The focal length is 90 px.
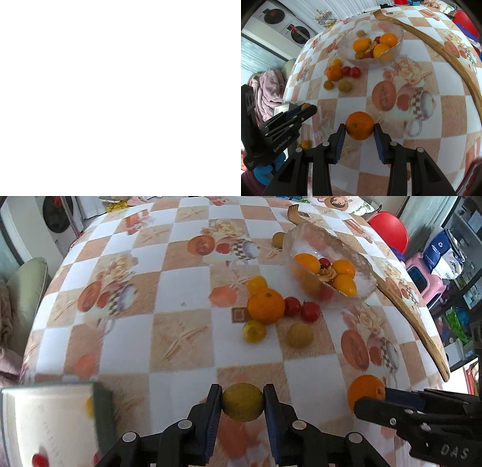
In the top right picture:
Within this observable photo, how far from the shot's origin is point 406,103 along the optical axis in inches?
4.99

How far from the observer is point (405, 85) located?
0.134 metres

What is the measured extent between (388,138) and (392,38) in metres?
0.159

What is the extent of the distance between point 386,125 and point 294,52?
4.767 feet

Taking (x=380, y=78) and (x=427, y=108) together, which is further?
(x=380, y=78)

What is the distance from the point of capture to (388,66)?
15.5 centimetres

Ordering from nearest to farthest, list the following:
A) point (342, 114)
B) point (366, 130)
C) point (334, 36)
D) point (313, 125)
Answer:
point (366, 130), point (342, 114), point (313, 125), point (334, 36)

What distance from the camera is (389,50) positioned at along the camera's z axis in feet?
0.353

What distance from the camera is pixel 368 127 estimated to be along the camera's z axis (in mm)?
108

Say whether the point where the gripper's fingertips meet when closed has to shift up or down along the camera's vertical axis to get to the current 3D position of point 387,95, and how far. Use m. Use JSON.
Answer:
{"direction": "up", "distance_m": 0.048}

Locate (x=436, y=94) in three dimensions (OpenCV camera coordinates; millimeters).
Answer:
(120, -13, 107)

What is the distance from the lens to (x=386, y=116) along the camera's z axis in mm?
136

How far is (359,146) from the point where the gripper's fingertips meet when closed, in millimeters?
37

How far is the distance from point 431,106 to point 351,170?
6.73 inches

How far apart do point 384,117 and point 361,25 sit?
20.2cm

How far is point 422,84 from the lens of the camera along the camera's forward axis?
12.1 cm

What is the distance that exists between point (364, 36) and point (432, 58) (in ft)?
0.527

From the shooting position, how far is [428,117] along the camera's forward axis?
10.7cm

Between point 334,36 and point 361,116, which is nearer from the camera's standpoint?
point 361,116

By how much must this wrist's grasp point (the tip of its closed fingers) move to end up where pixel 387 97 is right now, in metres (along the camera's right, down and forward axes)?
(0.043, -0.045, 0.014)

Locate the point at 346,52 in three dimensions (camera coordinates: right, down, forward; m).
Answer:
(-0.025, -0.104, 0.170)

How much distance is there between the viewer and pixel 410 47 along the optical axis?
0.142m

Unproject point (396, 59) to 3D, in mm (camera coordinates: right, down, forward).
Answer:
(70, -82, 150)

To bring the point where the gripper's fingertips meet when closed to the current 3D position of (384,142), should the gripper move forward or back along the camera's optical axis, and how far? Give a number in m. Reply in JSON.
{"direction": "back", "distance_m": 0.053}

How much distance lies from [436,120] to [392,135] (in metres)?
0.072

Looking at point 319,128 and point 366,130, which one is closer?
point 366,130

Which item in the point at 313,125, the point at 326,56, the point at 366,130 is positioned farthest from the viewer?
the point at 326,56
